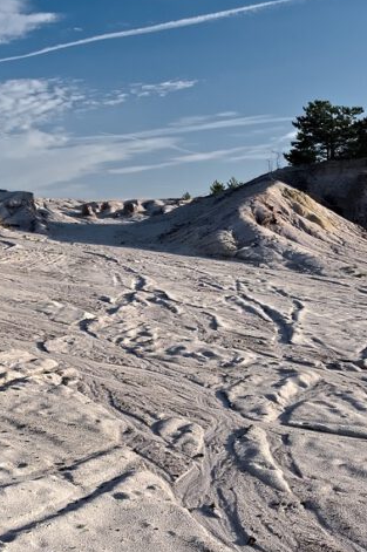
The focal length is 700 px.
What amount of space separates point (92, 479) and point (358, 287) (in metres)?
10.7

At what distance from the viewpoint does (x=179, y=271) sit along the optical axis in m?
15.0

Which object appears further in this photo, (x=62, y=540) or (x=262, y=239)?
(x=262, y=239)

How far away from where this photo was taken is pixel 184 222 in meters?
23.4

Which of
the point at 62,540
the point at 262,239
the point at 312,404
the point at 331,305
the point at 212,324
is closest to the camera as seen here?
the point at 62,540

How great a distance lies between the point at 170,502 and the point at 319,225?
17.2 meters

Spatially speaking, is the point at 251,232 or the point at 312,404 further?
the point at 251,232

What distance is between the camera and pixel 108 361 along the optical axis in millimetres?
7970

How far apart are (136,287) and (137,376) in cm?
520

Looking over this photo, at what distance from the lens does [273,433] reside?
5.98 m

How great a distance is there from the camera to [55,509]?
424 cm

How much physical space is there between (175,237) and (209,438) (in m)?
16.3

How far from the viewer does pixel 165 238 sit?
22.4 m

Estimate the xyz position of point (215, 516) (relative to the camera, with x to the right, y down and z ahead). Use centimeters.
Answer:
(20, 153, 443)

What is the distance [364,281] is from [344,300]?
9.02 feet

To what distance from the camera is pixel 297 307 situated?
1189 centimetres

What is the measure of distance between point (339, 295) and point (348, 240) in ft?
24.8

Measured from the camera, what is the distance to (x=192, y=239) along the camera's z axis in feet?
67.2

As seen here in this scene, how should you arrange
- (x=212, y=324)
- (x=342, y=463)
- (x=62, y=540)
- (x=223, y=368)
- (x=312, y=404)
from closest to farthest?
(x=62, y=540) < (x=342, y=463) < (x=312, y=404) < (x=223, y=368) < (x=212, y=324)

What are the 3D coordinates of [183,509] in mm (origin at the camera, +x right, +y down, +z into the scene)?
(-4, 1503, 4472)

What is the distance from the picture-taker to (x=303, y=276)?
15874 mm

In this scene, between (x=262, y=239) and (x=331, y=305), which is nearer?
(x=331, y=305)

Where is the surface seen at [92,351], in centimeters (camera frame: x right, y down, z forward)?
(-112, 91, 837)
